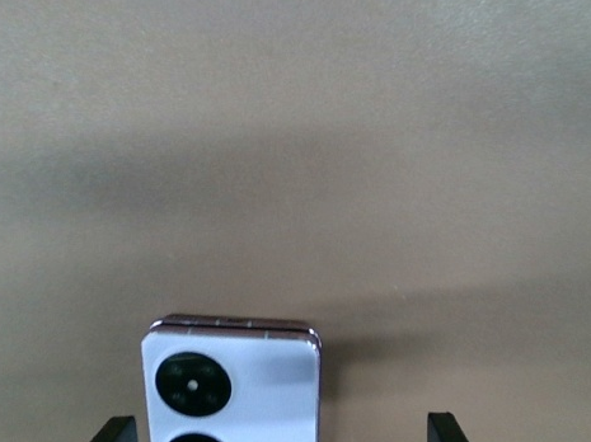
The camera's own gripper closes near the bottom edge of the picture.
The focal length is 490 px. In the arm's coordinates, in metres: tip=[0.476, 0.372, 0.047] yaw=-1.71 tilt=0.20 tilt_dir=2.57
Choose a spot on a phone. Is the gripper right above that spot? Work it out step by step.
Phone: at (231, 382)
Going straight down, the gripper lands at: (294, 371)
Gap right in the picture ≈ -0.025 m
Gap up in the picture ≈ -0.007 m
Picture right, in the arm's axes = (cos(yaw), sin(yaw)) = (cos(-1.71), sin(-1.71)) = (-0.139, -0.990)
Picture up, in the arm's axes = (-sin(yaw), cos(yaw)) = (0.990, -0.139)
Move = gap right * picture right + gap up * picture up = -0.025 * (-0.139, -0.990) + (-0.007) * (0.990, -0.139) = (-0.003, 0.026) m
Goal = tip + move = (0.476, 0.372) + (-0.003, 0.026) = (0.473, 0.398) m
Distance to move = sqrt((-0.003)^2 + 0.026^2) = 0.026 m
Lined up (within 0.02 m)? 0.026 >= 0.02, so no
